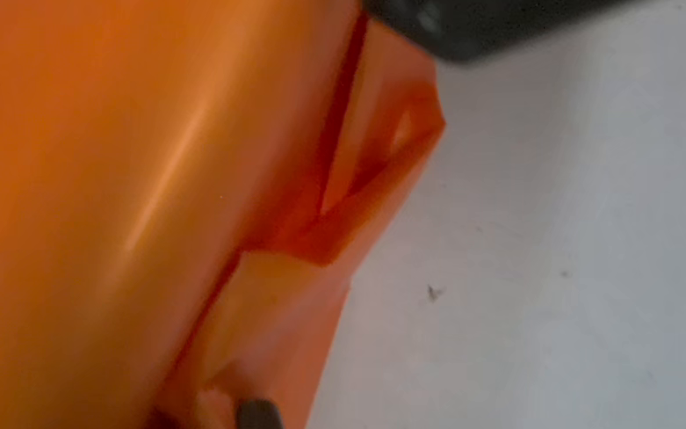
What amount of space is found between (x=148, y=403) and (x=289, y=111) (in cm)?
4.2

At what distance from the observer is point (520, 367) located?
5.32 inches

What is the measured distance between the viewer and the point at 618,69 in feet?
0.502

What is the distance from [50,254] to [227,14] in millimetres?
39

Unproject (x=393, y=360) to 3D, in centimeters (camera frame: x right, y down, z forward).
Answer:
(1.0, 2.9, 14.0)

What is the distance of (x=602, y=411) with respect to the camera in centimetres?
13.0

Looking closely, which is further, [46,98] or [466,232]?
[466,232]

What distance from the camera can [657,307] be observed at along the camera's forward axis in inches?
5.28

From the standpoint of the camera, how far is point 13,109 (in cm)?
8.5

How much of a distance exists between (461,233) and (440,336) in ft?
0.074

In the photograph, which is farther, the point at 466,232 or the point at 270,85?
the point at 466,232

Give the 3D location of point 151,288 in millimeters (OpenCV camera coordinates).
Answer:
(-25, 9, 75)

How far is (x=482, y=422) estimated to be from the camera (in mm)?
133

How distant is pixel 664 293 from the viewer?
135 mm

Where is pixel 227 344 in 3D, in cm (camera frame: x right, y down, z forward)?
(-1.7, 1.6, 8.5)

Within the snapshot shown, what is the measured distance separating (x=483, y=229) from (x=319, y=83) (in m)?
0.069

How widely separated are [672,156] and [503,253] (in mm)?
41

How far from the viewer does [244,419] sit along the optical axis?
0.091 meters

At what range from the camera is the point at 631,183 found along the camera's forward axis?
0.143m

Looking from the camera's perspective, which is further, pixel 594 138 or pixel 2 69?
pixel 594 138

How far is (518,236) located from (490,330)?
21 mm
